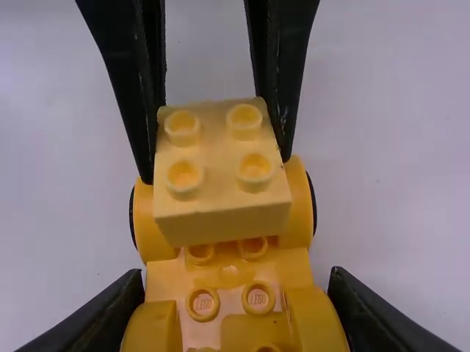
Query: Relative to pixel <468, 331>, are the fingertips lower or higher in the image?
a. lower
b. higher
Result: b. higher
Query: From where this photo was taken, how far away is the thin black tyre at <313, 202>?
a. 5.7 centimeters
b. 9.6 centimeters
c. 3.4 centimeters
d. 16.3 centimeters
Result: b. 9.6 centimeters
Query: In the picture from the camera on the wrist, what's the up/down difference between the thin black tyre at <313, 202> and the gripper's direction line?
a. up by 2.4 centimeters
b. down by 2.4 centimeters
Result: a. up by 2.4 centimeters
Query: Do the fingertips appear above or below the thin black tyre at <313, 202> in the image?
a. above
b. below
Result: b. below
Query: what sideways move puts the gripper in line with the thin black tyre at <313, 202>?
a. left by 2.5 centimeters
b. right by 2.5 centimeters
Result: b. right by 2.5 centimeters
